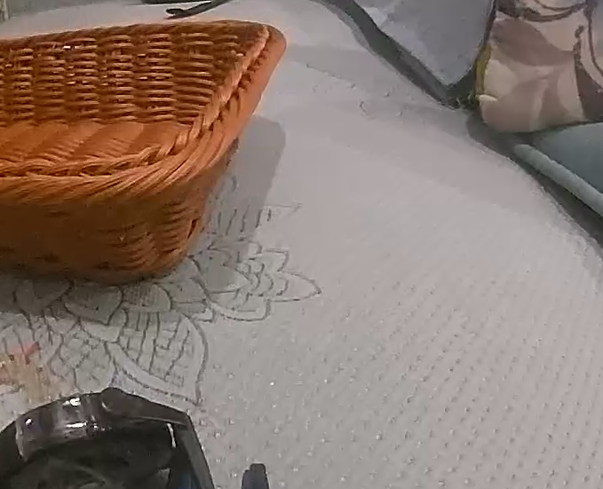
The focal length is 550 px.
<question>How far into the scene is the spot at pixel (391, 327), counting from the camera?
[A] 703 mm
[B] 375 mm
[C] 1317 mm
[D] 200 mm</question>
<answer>D</answer>
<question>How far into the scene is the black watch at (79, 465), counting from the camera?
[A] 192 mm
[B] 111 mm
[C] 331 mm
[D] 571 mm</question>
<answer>B</answer>
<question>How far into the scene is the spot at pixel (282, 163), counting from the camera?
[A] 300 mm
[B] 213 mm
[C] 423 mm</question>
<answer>A</answer>
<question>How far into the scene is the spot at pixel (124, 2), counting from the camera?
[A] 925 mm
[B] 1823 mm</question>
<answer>A</answer>
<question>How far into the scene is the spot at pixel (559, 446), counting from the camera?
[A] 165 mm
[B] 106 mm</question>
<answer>A</answer>
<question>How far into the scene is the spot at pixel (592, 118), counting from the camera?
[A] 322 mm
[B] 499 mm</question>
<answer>A</answer>
